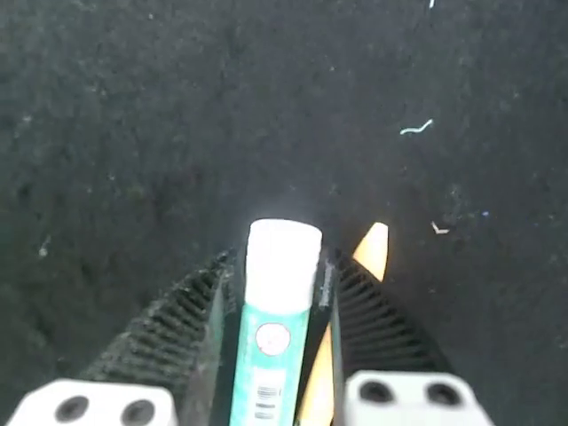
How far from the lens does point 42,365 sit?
0.127 meters

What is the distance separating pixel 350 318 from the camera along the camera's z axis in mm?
100

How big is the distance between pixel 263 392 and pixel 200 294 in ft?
0.151

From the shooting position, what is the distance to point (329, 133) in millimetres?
109

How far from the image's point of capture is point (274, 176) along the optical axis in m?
0.112

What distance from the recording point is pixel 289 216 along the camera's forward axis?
0.116 metres

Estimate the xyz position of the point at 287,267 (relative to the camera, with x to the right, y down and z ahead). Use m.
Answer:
(0.003, 0.017, 0.115)

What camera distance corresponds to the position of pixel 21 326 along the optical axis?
0.124m

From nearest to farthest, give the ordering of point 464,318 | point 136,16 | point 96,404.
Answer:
point 96,404 < point 136,16 < point 464,318

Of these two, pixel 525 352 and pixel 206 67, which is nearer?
pixel 206 67

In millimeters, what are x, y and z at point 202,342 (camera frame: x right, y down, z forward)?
(-18, 31, 94)

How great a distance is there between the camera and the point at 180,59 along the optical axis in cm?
10.3

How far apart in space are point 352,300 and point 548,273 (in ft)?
0.214

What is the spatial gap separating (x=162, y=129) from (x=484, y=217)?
9.4cm

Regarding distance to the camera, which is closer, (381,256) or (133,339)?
(133,339)

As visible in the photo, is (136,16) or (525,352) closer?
(136,16)

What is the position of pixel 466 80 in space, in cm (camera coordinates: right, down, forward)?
(4.9, -3.4, 10.7)

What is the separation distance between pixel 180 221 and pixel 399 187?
0.063 m

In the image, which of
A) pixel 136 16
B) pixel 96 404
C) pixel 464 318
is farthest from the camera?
pixel 464 318

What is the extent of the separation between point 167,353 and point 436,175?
3.30 inches

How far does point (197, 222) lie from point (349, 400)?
0.063 meters

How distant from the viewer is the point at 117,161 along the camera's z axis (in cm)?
11.0

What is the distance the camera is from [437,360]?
89 mm
